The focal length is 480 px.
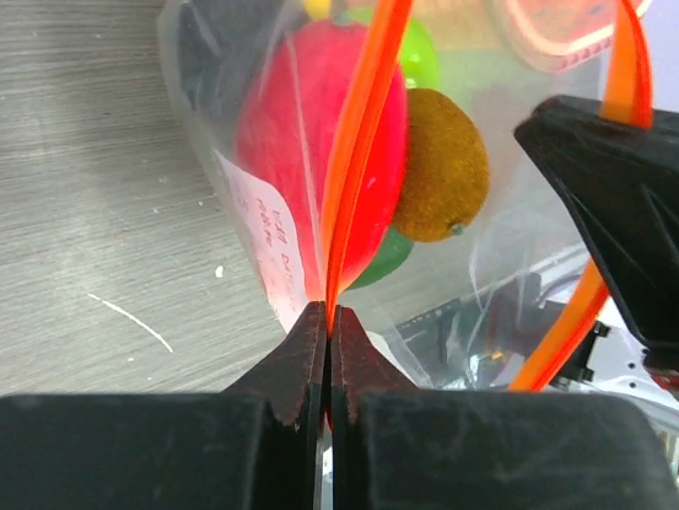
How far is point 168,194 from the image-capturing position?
350 mm

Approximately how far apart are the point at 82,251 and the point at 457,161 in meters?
0.26

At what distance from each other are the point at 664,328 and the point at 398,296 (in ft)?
1.24

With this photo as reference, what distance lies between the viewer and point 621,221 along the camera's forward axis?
0.14 m

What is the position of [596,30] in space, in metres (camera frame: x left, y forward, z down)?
(-0.176, 0.330, -0.154)

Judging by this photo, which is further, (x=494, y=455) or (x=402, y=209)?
(x=402, y=209)

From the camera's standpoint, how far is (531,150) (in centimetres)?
14.5

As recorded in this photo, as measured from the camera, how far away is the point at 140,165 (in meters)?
0.33

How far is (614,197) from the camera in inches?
5.32

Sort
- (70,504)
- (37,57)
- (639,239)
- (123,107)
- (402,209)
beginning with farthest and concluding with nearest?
(123,107), (37,57), (402,209), (639,239), (70,504)

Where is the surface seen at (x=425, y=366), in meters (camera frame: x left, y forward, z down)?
(-0.101, 0.569, 0.132)

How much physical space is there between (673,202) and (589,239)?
0.03 m

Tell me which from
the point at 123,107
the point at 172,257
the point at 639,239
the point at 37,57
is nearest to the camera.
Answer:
the point at 639,239

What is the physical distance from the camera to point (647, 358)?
15.0cm

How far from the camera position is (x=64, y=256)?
0.32 meters

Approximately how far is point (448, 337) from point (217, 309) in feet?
1.00

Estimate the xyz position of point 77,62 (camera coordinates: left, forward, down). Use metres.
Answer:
(0.165, 0.299, -0.121)

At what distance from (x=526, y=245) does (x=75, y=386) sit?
0.54m

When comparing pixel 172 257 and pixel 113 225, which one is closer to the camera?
pixel 113 225

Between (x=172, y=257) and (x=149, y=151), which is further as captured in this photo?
(x=172, y=257)

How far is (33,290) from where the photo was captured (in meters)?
0.31

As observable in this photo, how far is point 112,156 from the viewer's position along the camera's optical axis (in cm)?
32.2

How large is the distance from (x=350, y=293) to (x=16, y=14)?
0.34 m
